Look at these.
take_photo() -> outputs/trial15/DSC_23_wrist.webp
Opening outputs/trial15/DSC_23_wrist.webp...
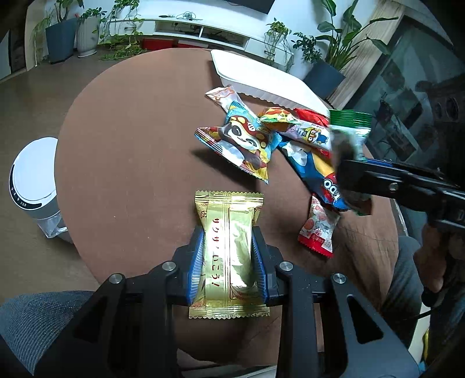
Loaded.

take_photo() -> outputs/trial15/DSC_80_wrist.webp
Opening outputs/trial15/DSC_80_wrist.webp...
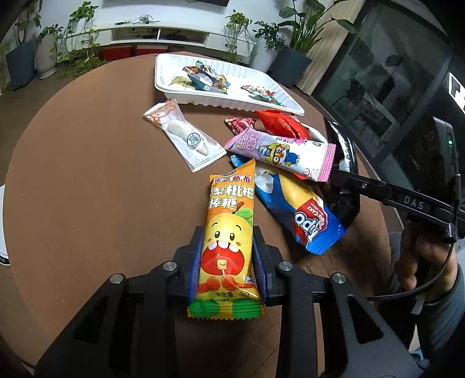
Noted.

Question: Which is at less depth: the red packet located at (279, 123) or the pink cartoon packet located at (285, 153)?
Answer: Closer: the pink cartoon packet

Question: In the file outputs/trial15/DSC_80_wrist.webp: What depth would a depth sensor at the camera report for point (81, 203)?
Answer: Around 4.5 inches.

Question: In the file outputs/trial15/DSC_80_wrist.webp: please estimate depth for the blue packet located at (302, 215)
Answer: It's roughly 5.6 inches from the lens.

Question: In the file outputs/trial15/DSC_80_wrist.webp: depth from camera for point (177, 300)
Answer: Point (177, 300) sits about 2.5 inches away.

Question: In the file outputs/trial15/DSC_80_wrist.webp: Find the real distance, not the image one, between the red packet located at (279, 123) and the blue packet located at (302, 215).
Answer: Somewhere around 4.7 inches.

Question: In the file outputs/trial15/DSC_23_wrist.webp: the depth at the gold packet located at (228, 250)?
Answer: It's roughly 4.0 inches from the lens.

